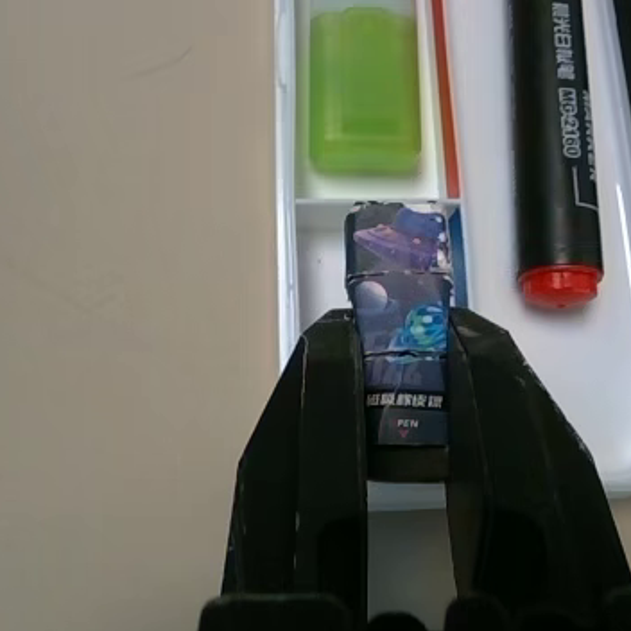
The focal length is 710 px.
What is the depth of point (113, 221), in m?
0.170
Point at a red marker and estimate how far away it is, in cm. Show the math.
Location: (554, 151)
Edge pixels: (512, 87), (586, 83)
Span in pixels = √((586 − 512)² + (87 − 83)²) = 74 px
Real span ≈ 1.6 cm
Depth = focal length × real span ÷ span in pixels = 710 × 1.6 ÷ 74 = 15.4 cm
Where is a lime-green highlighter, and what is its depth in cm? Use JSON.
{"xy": [359, 97], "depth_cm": 15.4}
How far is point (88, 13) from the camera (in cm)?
18.4
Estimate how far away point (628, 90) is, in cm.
17.2
